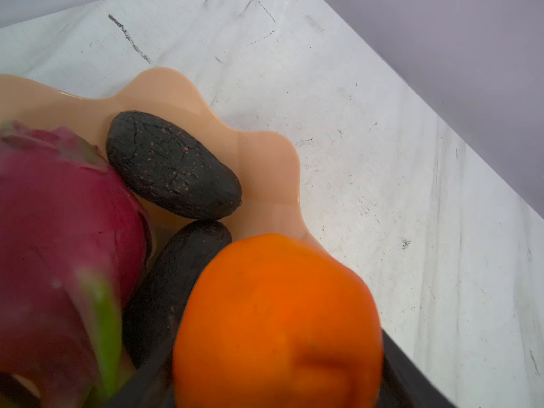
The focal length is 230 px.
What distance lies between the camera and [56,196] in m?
0.10

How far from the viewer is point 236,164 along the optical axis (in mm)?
182

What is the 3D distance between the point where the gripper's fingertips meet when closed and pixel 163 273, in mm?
79

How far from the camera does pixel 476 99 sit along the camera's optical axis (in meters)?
0.31

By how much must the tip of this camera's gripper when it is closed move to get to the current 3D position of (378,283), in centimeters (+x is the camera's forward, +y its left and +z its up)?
(12.3, -10.0, -2.3)

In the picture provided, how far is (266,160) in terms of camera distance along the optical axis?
0.18 m

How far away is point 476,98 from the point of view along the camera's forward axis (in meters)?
0.31

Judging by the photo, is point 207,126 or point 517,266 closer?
point 207,126

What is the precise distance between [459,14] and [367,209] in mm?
285

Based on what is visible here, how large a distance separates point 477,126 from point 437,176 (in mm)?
124

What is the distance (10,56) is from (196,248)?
0.844 feet

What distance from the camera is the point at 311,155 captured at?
0.25m

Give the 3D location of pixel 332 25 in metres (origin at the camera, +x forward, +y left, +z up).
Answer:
(0.333, -0.090, 0.248)

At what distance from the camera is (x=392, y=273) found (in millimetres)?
225

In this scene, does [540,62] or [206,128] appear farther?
[540,62]

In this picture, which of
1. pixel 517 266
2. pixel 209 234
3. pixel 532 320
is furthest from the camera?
pixel 517 266

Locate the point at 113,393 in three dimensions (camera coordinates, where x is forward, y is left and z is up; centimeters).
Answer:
(10.2, 6.8, -7.7)

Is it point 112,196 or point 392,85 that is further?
point 392,85

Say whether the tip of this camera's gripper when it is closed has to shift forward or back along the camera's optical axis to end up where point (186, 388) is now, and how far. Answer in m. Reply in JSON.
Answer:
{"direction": "back", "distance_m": 0.034}

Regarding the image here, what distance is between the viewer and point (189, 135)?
0.504 feet

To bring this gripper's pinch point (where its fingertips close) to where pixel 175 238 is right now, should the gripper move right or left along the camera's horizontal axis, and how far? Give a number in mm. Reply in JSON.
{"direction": "left", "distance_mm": 65}

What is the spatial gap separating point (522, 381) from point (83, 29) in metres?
0.55

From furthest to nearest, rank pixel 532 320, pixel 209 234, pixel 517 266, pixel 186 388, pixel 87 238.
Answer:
pixel 517 266 → pixel 532 320 → pixel 209 234 → pixel 87 238 → pixel 186 388

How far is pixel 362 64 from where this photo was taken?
31.9cm

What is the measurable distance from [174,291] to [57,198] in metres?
0.07

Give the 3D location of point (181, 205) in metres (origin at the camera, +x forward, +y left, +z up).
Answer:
(0.145, 0.056, -0.001)

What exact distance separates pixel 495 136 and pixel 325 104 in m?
0.26
